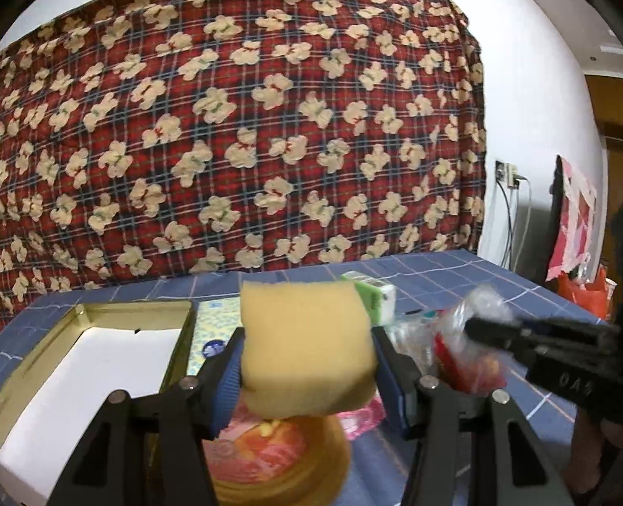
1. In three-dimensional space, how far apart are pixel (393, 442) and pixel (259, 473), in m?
It comes to 0.113 metres.
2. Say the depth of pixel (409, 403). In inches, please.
I'd say 2.6 inches.
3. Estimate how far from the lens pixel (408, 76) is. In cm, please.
Approximately 49.8 centimetres.
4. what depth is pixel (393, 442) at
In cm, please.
That's 14.9 centimetres.
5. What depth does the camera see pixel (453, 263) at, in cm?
56.1 centimetres or so.
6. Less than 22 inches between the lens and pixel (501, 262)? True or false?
False.
